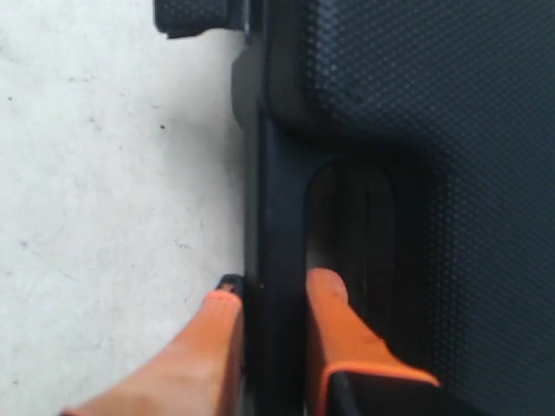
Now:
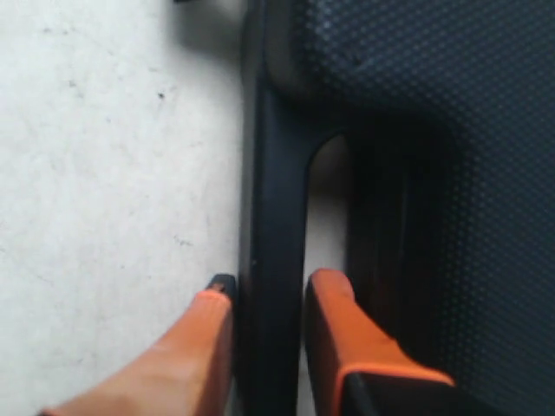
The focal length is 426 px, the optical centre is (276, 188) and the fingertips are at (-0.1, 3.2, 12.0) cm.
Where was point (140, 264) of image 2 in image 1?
[147, 264]
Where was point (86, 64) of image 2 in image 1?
[102, 104]
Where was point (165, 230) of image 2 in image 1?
[167, 235]
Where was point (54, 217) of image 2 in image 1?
[77, 225]
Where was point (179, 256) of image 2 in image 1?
[178, 256]
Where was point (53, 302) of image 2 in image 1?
[77, 296]
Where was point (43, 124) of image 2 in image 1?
[69, 152]
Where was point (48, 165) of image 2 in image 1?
[73, 184]
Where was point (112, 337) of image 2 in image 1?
[125, 325]
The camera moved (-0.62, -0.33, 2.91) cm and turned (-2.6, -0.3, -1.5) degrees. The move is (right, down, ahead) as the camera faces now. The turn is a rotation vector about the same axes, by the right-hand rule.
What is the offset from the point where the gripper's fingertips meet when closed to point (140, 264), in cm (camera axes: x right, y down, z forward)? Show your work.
Match in image 1: (147, 264)
Lens distortion: small
With the camera's turn undone = (147, 264) rotated by (2.6, 0.3, 1.5) degrees = (149, 241)
Disparity in y = 241 - 264 = -23 px
Pixels from centre = 241 - 188 = 53 px
Depth = (focal length * move down - pixels from centre * move ahead) / disparity = (426 * (-0.33) - 53 * 2.91) / (-23) = (-140.58 - 154.23) / (-23) = -294.81 / (-23) = 12.8 cm
Right of the camera = (x - centre x) * depth / focal length = (140 - 276) * 12.8 / 426 = -4.1 cm
Down from the camera = (y - centre y) * depth / focal length = (264 - 188) * 12.8 / 426 = 2.3 cm
From the fingertips = (right, down, depth) - fingertips = (-4.1, 2.3, 12.8) - (-0.1, 3.2, 12.0) = (-4.0, -0.9, 0.8) cm
If I closed now, would that point be between the fingertips? maybe
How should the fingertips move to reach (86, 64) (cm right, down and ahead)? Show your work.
Match in image 1: (102, 104)
Lens distortion: small
With the camera's turn undone = (102, 104) rotated by (2.6, 0.3, 1.5) degrees = (105, 79)
Disparity in x = 105 - 86 = 19 px
Pixels from centre = 105 - 276 = -171 px
Depth = (focal length * move right - pixels from centre * move ahead) / disparity = (426 * (-0.62) - (-171) * 2.91) / 19 = (-264.12 - (-497.61)) / 19 = 233.49 / 19 = 12.3 cm
Right of the camera = (x - centre x) * depth / focal length = (86 - 276) * 12.3 / 426 = -5.5 cm
Down from the camera = (y - centre y) * depth / focal length = (64 - 188) * 12.3 / 426 = -3.6 cm
From the fingertips = (right, down, depth) - fingertips = (-5.5, -3.6, 12.3) - (-0.1, 3.2, 12.0) = (-5.4, -6.8, 0.3) cm
If I closed now, would that point be between the fingertips? no
